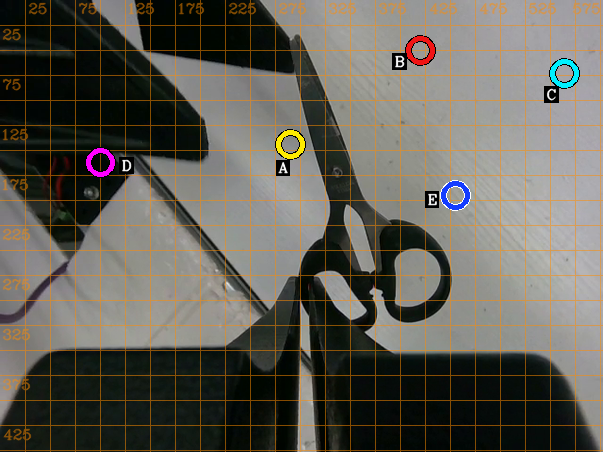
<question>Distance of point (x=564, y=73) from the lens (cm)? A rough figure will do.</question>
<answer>26</answer>
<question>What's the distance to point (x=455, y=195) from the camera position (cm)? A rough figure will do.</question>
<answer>28</answer>
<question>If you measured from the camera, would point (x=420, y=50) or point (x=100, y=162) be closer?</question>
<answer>point (x=420, y=50)</answer>
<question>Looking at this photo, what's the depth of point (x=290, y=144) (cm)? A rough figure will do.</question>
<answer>32</answer>
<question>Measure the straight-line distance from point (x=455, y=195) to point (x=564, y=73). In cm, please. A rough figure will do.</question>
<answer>11</answer>
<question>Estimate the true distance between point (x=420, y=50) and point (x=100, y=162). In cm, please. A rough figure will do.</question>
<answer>31</answer>
